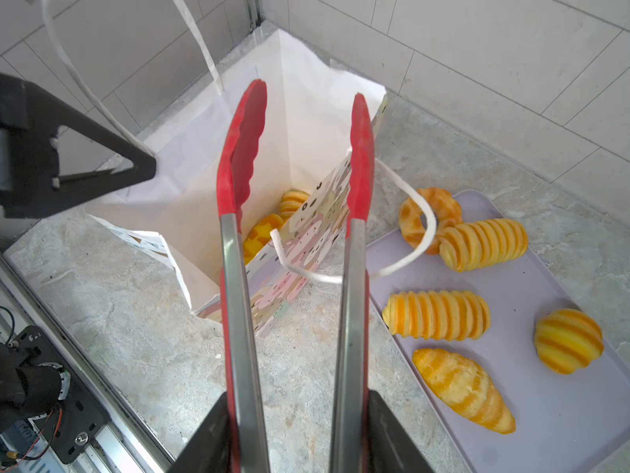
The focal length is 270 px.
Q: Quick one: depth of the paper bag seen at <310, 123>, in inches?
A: Estimated at 11.3 in.
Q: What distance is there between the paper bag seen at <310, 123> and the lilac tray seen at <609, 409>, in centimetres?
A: About 54.0 cm.
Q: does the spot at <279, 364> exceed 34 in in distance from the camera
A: no
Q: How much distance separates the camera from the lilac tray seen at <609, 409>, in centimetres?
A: Somewhere near 38.0 cm.
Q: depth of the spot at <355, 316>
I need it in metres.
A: About 0.092 m.
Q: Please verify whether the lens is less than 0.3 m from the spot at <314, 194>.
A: yes
